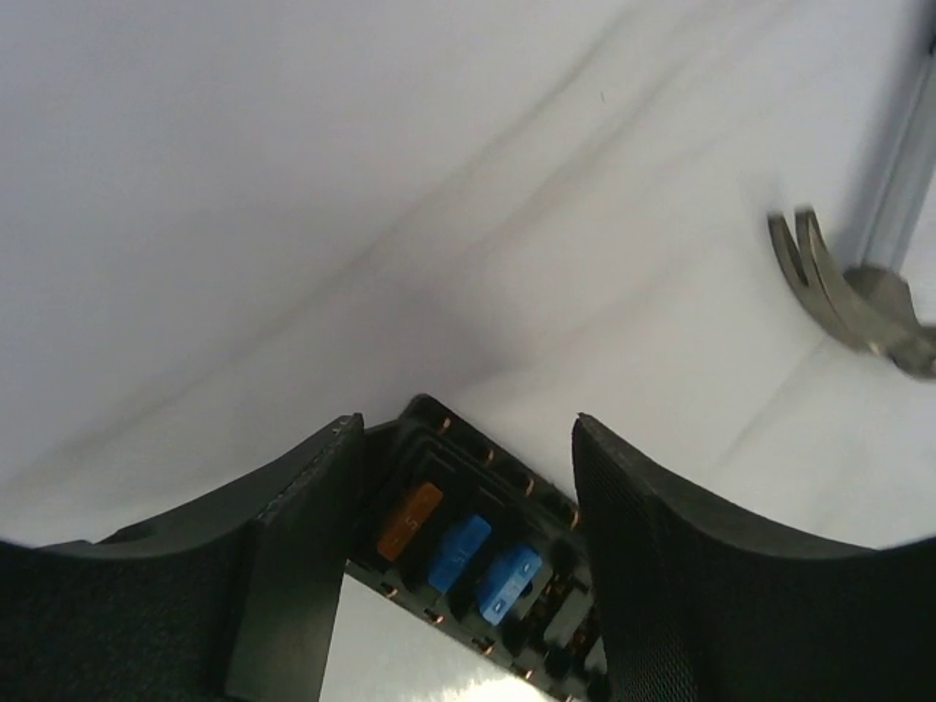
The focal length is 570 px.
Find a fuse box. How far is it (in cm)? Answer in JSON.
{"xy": [468, 549], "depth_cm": 14.9}
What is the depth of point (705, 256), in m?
0.182
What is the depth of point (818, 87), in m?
0.190
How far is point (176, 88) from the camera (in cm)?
14.0
